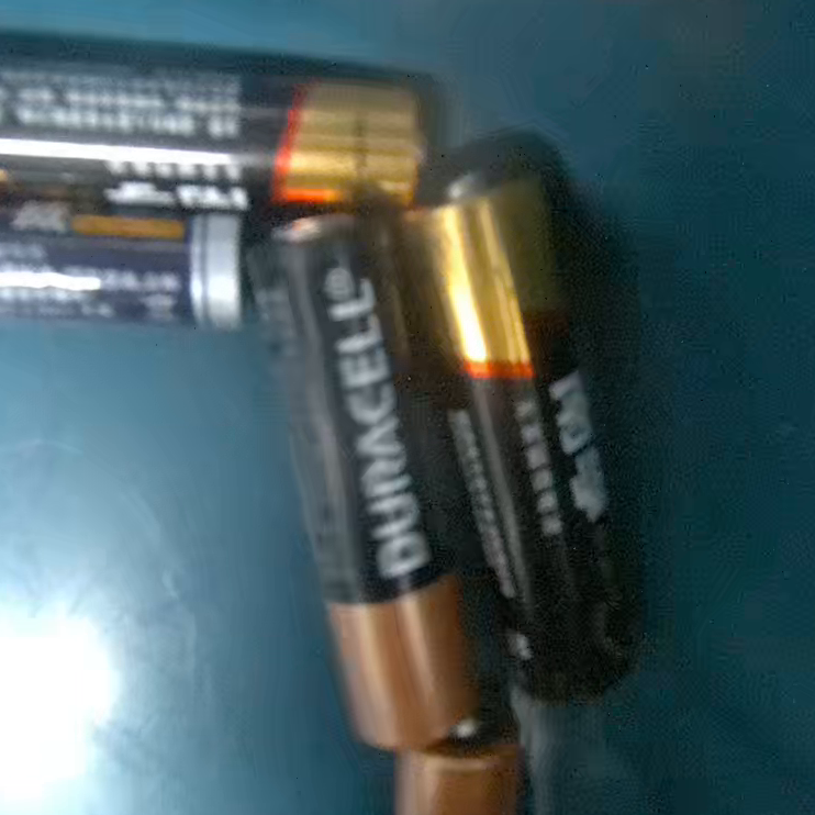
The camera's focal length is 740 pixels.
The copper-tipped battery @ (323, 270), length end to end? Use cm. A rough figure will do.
5 centimetres
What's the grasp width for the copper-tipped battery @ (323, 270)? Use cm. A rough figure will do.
1 centimetre
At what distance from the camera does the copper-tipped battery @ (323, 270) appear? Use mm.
62 millimetres
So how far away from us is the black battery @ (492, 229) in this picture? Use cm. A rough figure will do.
6 centimetres
